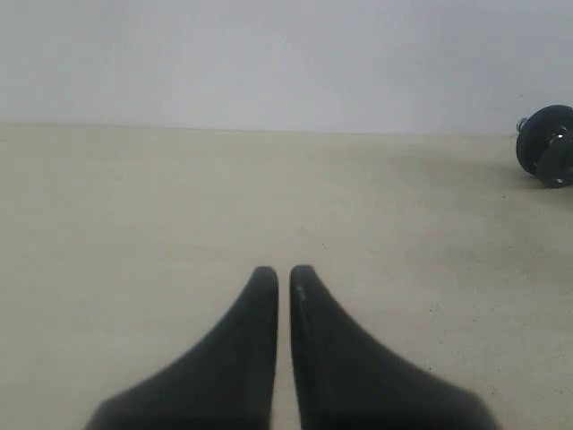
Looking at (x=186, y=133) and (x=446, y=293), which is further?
(x=186, y=133)

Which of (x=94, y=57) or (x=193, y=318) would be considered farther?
(x=94, y=57)

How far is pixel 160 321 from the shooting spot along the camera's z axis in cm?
34.0

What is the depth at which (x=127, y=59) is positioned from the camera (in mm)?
616

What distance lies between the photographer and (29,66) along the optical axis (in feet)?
2.066

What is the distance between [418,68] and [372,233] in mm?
291

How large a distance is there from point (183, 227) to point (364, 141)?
1.019ft

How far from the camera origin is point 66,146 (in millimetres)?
594

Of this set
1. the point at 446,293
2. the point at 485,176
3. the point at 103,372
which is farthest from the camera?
the point at 485,176

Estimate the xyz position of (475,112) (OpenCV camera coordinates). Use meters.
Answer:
(0.278, -0.120, 0.646)

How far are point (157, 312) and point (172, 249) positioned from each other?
0.257ft

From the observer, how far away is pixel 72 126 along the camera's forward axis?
2.126 ft

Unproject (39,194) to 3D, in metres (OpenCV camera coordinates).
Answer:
(-0.270, 0.000, 0.491)

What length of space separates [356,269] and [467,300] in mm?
93

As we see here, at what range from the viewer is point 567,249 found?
0.427 meters

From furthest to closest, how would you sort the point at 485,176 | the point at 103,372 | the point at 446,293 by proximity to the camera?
the point at 485,176 → the point at 446,293 → the point at 103,372

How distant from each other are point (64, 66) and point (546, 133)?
24.48 inches

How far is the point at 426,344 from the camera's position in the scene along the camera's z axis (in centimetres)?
32.6

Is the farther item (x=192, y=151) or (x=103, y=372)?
(x=192, y=151)

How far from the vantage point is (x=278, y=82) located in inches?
24.62

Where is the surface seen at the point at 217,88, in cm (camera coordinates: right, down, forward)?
(-9.7, -15.3, 63.2)

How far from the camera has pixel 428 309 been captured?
1.167 ft

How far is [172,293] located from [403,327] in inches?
7.35
